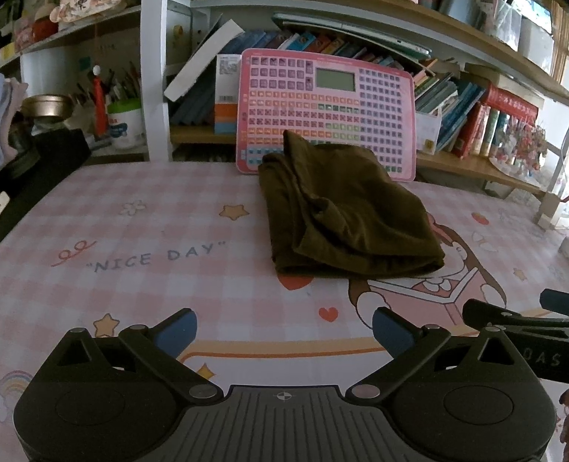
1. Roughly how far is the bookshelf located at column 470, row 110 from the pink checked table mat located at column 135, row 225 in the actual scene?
~667 millimeters
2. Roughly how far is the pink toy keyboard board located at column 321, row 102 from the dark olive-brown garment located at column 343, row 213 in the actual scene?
~249 millimeters
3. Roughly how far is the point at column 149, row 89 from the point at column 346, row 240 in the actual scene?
~391 millimeters
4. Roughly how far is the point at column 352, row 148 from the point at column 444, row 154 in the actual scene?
~303 millimeters
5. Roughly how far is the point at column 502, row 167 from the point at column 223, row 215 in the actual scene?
~647 millimeters
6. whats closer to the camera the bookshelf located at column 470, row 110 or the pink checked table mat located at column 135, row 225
The pink checked table mat
